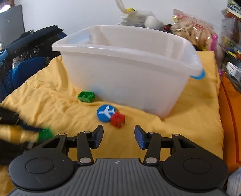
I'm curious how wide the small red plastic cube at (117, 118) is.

2.8 centimeters

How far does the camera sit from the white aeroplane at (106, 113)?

21.7 centimeters

